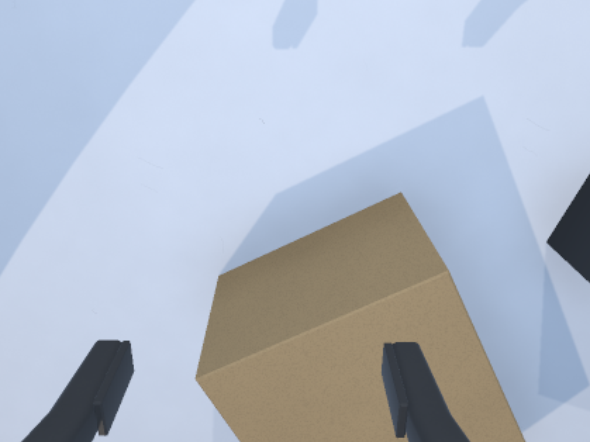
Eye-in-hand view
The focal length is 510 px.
### Is the robot's tool lined up with the box at [331, 334], allowing 2 cm of error? Yes or no?
No

### Does the end effector have to travel left to line up with the point at [168, 223]? Yes or no?
Yes

### How far forward until the jaws are level with the box at [331, 334]?
Approx. 4.6 cm

### what sideways move puts the gripper in line with the point at [178, 293]?
5.6 cm left

### How far ahead of the fingertips, in the direction they point, is the point at [178, 293]?
Approx. 12.8 cm

